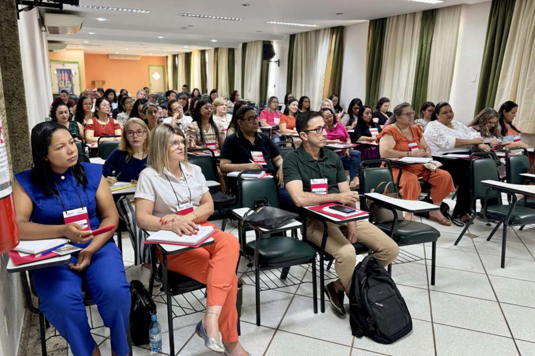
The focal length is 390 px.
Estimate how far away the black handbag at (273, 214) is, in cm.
230.1
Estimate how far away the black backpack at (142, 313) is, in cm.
215.8
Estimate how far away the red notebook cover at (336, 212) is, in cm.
242.0
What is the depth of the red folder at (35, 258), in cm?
162.7
